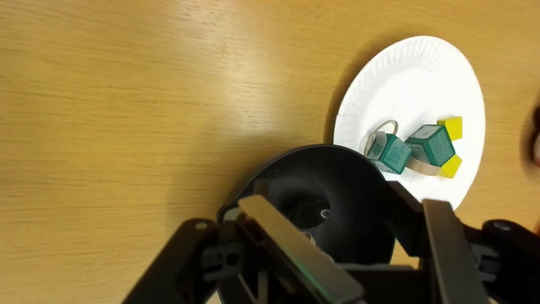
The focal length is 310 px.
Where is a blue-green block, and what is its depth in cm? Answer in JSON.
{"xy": [430, 145], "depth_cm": 33.3}
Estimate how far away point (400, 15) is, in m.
0.333
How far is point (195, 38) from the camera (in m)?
0.252
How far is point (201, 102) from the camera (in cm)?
26.0
